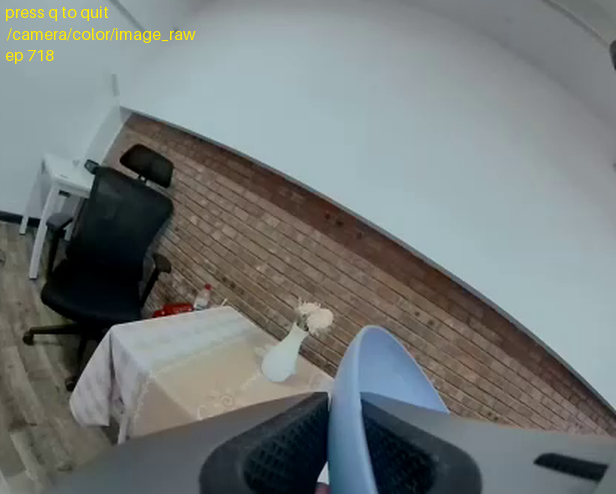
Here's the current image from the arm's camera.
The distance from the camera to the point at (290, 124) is 1211 millimeters.
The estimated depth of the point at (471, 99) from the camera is 997 millimeters.
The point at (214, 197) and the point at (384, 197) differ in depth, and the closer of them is the point at (384, 197).
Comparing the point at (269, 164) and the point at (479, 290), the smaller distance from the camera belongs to the point at (479, 290).
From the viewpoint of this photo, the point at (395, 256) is 1076 millimeters away.
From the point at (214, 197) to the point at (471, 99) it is 1638 millimeters.
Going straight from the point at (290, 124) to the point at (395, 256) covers 916 millimeters.
